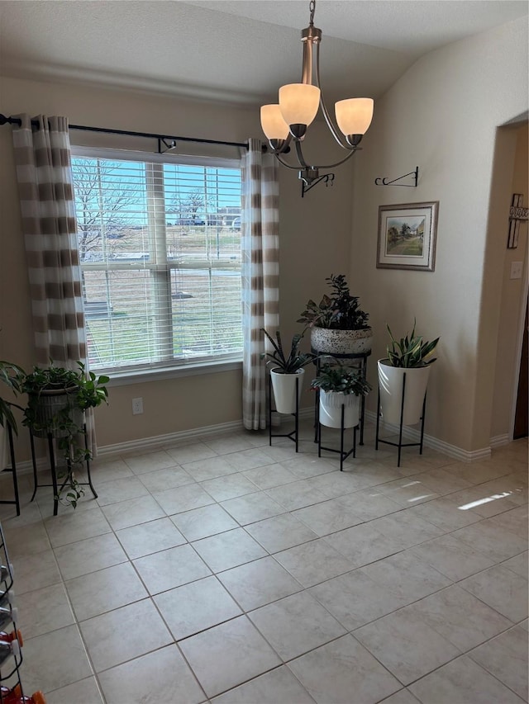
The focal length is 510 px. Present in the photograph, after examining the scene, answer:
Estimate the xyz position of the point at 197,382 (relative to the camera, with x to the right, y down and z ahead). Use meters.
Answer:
(-0.49, 0.22, 3.73)

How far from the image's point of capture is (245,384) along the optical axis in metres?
3.79

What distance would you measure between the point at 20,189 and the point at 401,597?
111 inches

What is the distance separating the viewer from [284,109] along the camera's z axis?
5.94ft

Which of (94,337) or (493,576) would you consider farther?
(94,337)

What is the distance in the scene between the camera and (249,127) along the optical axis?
3.57 meters

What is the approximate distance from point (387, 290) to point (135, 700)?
3.04 m

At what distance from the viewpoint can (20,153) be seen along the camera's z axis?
282cm

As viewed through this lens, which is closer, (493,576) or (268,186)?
(493,576)

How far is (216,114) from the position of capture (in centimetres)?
345

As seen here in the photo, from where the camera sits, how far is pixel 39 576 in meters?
2.21

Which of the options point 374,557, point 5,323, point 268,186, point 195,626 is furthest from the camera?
point 268,186

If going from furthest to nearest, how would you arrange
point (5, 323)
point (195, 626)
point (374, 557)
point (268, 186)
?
point (268, 186), point (5, 323), point (374, 557), point (195, 626)

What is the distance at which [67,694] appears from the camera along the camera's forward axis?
5.35 ft

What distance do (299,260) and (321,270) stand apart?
22 cm

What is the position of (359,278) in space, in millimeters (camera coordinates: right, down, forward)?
(767, -591, 4102)

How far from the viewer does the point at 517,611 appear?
6.57 feet

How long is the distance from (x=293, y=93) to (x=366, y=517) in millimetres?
2032

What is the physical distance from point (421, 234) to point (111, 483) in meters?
2.59

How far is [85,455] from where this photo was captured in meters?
2.89

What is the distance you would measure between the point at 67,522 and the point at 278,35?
9.60ft

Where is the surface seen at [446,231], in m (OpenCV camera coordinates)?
(1.18, -0.78, 3.31)
